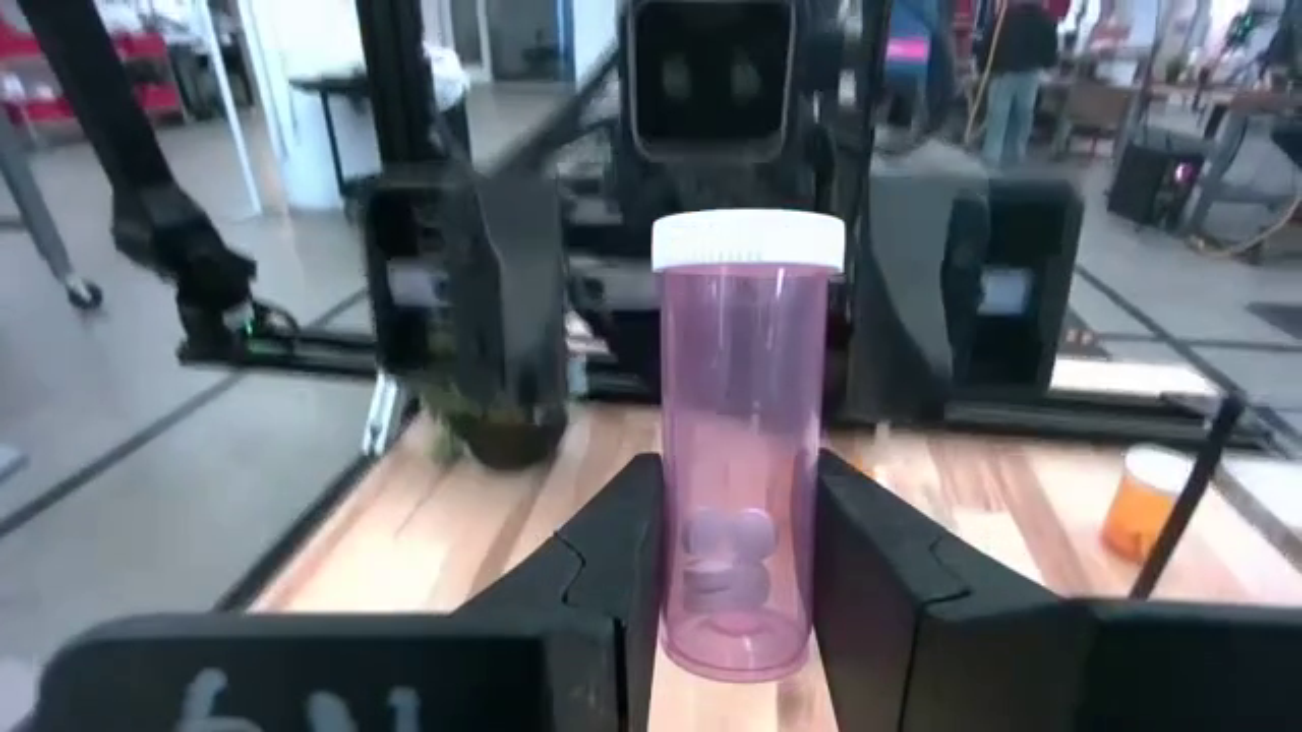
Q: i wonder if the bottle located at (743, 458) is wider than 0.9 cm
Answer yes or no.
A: Yes.
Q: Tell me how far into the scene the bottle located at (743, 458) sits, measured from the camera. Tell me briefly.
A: Roughly 9.0 cm from the viewpoint.
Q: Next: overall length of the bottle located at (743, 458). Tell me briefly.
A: Estimated 5.8 cm.
